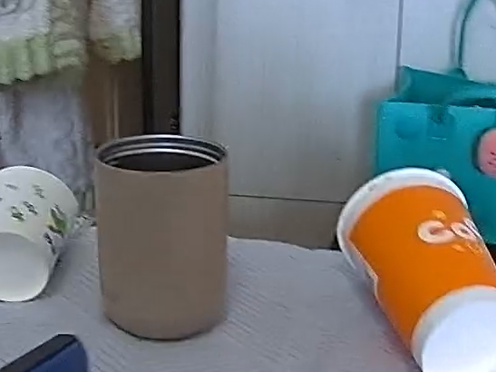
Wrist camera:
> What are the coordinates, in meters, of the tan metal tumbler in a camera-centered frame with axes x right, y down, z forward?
(-0.070, 0.000, 0.345)
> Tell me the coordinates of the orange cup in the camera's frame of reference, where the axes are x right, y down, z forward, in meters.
(0.067, 0.026, 0.385)
